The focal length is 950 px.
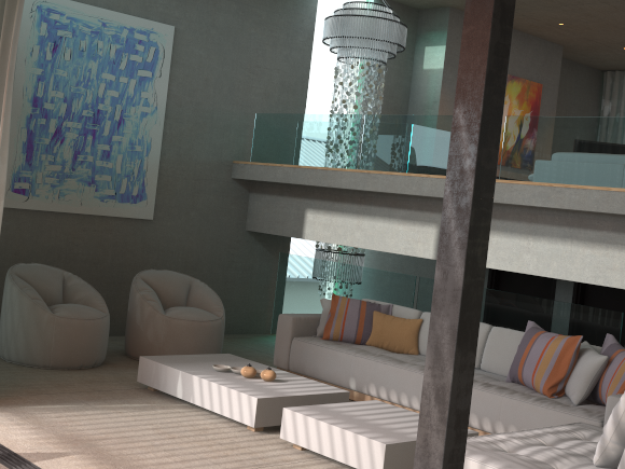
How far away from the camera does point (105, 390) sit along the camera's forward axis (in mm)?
7251

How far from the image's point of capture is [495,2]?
3.22m

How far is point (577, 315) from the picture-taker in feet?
27.6

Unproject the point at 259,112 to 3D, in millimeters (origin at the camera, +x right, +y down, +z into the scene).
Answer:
(-613, -1397, 10854)

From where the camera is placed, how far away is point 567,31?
42.6 ft

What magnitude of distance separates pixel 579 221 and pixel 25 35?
525 cm

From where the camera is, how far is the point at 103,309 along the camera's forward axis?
8323 millimetres

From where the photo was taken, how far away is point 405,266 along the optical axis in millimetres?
11339

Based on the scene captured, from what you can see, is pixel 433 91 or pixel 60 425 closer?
pixel 60 425

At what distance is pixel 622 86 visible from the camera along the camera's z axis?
51.1 feet

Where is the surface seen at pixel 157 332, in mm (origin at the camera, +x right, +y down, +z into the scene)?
(-1385, 875, 8516)

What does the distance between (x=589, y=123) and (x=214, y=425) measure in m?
3.83

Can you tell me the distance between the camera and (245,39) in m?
10.6

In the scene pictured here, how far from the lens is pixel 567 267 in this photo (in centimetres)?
791

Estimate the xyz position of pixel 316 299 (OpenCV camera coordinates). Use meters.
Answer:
(0.04, 0.72, 10.73)

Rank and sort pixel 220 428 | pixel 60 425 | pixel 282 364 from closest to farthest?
pixel 60 425 → pixel 220 428 → pixel 282 364

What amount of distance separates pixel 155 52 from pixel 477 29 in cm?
698

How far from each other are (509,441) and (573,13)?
25.8 ft

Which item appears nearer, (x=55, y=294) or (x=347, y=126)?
(x=55, y=294)

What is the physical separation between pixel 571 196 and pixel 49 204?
484cm

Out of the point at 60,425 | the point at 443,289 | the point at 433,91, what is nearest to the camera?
the point at 443,289

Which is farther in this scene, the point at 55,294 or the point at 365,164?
the point at 365,164

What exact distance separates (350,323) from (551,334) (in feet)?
6.29
